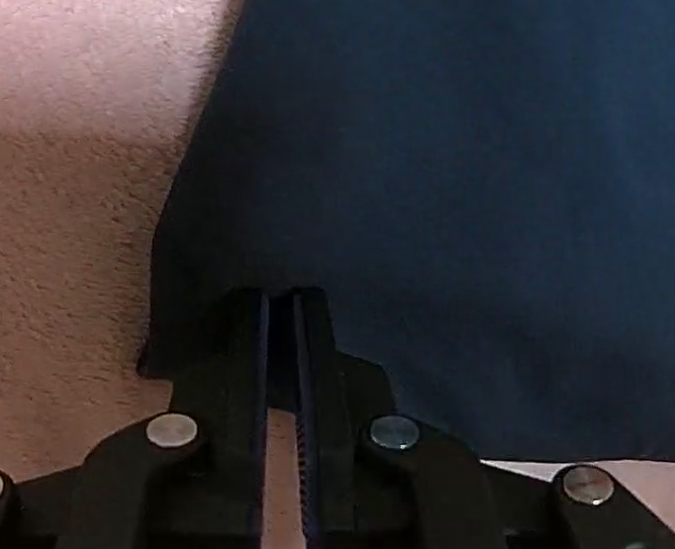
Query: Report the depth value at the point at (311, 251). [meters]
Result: approximately 0.123 meters
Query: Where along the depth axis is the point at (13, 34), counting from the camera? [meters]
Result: approximately 0.109 meters
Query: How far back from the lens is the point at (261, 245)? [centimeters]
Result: approximately 12.0 centimeters
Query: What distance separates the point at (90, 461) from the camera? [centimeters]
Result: approximately 6.9 centimeters
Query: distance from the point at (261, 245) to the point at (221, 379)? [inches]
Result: approximately 1.4 inches
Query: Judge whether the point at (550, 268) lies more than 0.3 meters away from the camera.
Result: no
